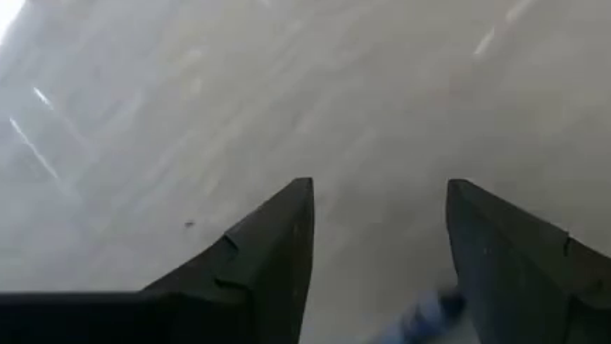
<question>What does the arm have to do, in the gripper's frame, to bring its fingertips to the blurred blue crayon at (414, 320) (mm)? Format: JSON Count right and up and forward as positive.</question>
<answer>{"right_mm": 8, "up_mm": -31, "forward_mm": -7}</answer>
